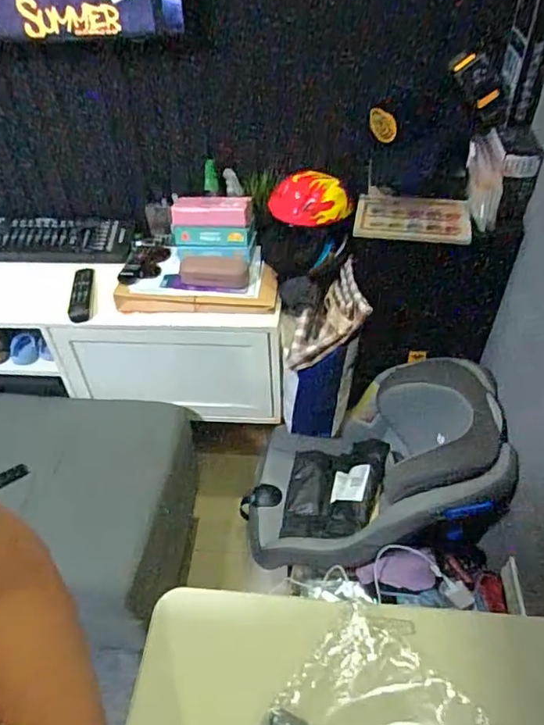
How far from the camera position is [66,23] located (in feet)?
3.828

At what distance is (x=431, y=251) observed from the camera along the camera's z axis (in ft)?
4.224

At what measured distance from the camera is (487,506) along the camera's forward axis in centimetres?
104.1

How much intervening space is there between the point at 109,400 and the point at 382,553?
811 millimetres

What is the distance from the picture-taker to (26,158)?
57.61 inches

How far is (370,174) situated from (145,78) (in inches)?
22.07

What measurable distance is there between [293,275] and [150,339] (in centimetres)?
37.5

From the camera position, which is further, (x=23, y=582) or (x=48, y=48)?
(x=48, y=48)

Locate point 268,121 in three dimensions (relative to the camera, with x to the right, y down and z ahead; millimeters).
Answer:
(-10, -534, 1252)

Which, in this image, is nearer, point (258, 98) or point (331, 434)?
point (258, 98)

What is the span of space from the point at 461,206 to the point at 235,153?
54.3 cm

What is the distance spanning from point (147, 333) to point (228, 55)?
609 millimetres

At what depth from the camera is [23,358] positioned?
1436 mm

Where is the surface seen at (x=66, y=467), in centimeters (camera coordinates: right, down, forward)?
(-57.0, 29.5, 145.5)

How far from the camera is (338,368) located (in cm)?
140.6

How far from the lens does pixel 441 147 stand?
125.9 centimetres

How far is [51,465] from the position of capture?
1.452 meters

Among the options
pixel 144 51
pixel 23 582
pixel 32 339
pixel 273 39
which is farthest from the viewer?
pixel 32 339

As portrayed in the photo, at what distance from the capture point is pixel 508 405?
1.269m

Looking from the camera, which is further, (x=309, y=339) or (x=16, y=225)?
(x=16, y=225)

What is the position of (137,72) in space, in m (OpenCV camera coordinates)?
(-0.304, -0.648, 1.263)

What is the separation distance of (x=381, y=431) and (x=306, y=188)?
612mm

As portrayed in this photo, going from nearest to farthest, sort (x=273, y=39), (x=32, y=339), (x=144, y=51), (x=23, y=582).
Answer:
1. (x=23, y=582)
2. (x=273, y=39)
3. (x=144, y=51)
4. (x=32, y=339)
